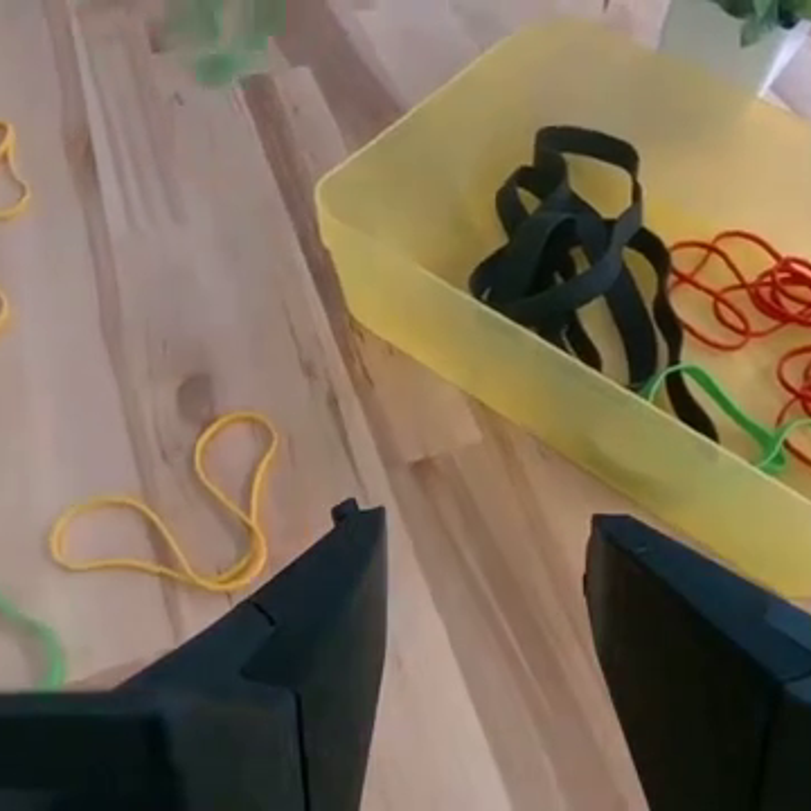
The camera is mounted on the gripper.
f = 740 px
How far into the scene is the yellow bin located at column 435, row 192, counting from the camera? 0.379 metres
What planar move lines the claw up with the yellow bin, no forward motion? 0.006 metres left, 0.026 metres up
